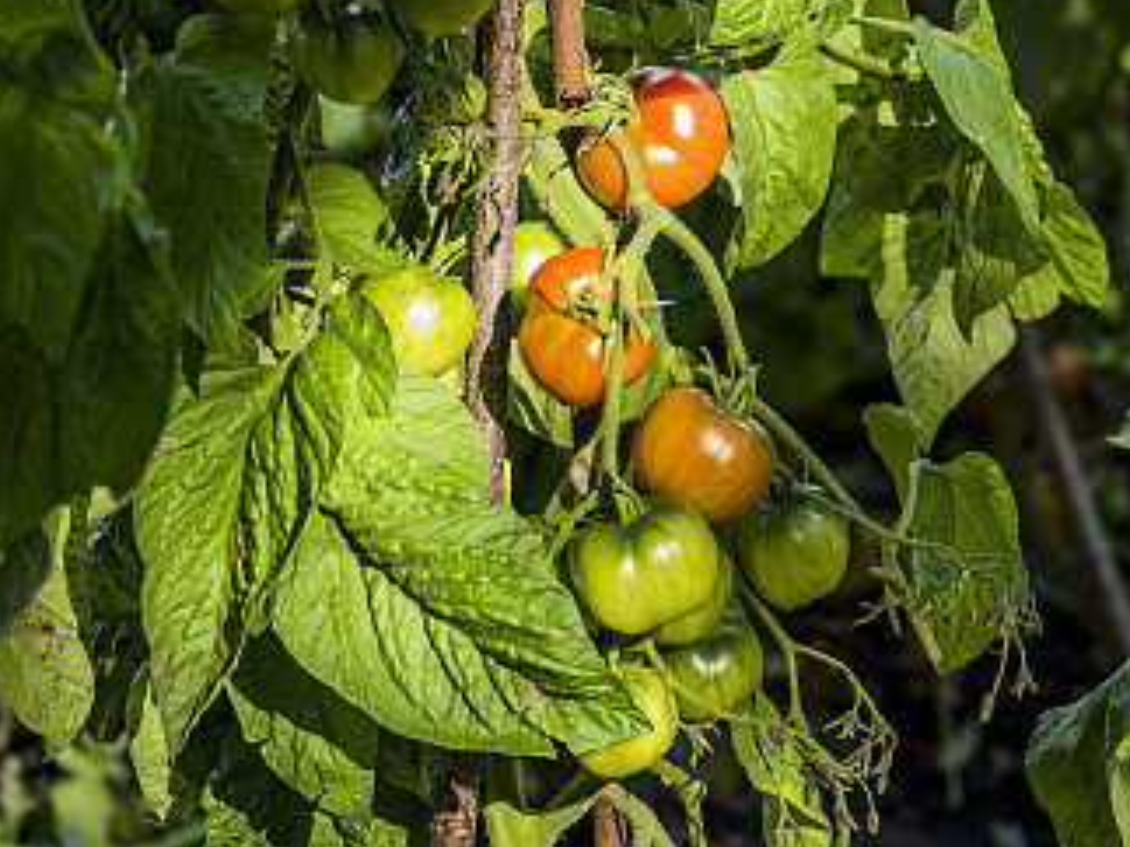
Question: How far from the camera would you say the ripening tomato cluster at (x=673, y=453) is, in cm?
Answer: Roughly 132.7 centimetres.

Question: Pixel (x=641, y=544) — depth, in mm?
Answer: I'd estimate 1293 millimetres.

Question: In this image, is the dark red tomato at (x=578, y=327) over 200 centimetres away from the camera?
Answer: Nope.

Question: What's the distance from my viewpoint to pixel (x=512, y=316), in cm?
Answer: Looks like 135.7 centimetres.

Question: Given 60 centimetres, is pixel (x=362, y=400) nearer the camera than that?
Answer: Nope.

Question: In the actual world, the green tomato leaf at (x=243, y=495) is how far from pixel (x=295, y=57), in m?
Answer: 0.143 metres

